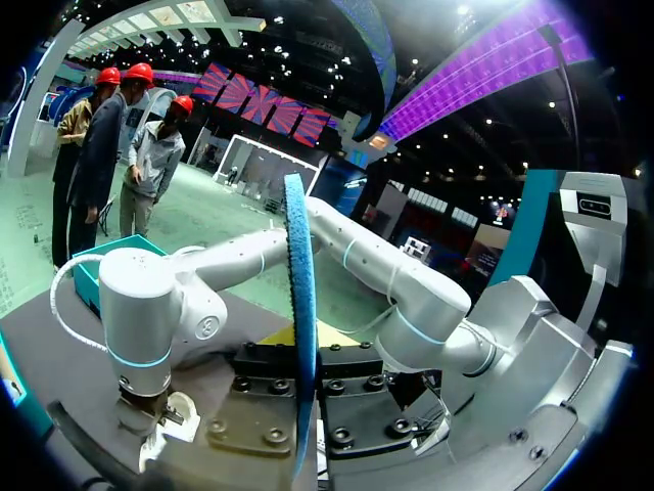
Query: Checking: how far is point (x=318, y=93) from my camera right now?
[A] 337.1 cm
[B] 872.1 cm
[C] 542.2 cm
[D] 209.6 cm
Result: C
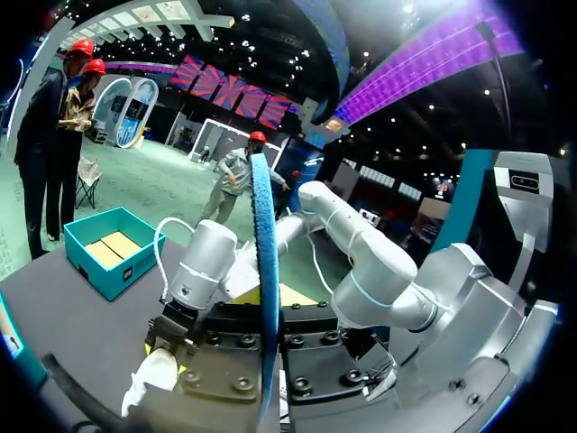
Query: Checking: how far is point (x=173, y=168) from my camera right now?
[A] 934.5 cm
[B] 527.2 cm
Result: B
